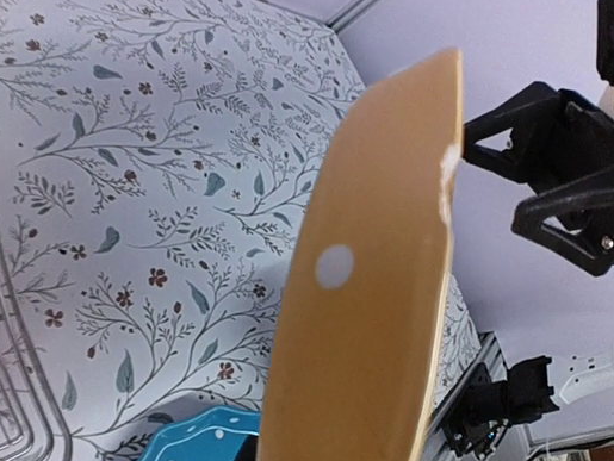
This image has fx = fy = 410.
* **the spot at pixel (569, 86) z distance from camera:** 57 centimeters
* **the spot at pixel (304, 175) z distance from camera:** 51 centimeters
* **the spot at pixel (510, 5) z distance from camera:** 60 centimeters
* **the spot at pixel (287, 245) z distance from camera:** 43 centimeters
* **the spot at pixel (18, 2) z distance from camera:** 30 centimeters
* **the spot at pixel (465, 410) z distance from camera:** 53 centimeters
